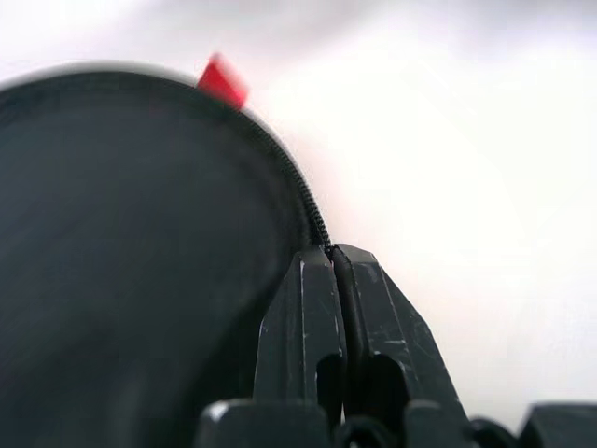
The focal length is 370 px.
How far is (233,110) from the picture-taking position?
0.139 meters

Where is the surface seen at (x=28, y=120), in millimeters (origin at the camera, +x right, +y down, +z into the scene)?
(-115, -43, 154)

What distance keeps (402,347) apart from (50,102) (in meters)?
0.171

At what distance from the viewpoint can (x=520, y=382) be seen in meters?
0.102

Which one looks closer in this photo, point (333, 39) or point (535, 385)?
point (535, 385)

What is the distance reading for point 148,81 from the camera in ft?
0.501

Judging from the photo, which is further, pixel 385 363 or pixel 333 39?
pixel 333 39

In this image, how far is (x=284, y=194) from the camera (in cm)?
12.2

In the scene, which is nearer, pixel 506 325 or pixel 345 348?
pixel 345 348

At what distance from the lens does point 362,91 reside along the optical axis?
170mm

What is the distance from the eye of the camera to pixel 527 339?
0.108 m

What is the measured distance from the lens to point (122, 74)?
0.156 metres

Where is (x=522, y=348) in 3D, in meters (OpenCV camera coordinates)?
(0.064, 0.037, 0.107)

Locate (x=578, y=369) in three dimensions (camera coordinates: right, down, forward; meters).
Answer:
(0.078, 0.041, 0.103)

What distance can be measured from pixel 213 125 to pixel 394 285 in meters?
0.095

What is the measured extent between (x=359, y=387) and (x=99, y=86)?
0.520ft

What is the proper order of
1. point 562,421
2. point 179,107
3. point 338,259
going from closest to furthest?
point 562,421
point 338,259
point 179,107

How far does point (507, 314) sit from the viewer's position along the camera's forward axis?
0.112 m

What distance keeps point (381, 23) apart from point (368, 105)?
0.211ft

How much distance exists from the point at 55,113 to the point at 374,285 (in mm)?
154

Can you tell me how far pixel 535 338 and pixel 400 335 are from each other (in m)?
0.070

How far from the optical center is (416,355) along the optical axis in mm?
61

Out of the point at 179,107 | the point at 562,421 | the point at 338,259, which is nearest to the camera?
the point at 562,421
